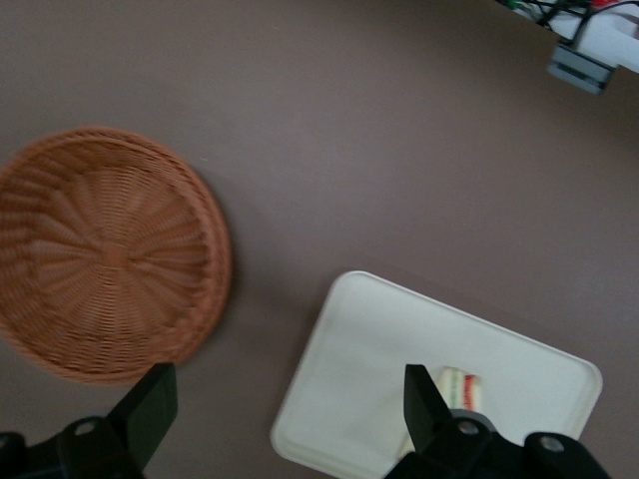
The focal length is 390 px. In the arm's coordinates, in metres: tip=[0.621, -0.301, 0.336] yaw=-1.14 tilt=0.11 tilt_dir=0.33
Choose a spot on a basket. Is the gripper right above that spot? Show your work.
Basket: at (116, 244)
Going straight down, the gripper lands at: (308, 272)
Offset right in the picture ~ -0.234 m
Offset up in the picture ~ 0.039 m
Picture right, in the arm's axes = (cos(yaw), sin(yaw)) = (cos(-1.14), sin(-1.14)) = (0.418, -0.909)
Picture up, in the arm's axes = (-sin(yaw), cos(yaw)) = (0.909, 0.418)
Move = offset right * picture right + offset up * picture up = -0.234 * (0.418, -0.909) + 0.039 * (0.909, 0.418) = (-0.062, 0.229) m
Goal = tip + move = (0.621, -0.301) + (-0.062, 0.229) = (0.559, -0.072) m
Length of the move = sqrt((-0.062)**2 + 0.229**2) = 0.237 m
Lined up (within 0.02 m)? 0.237 >= 0.02, so no
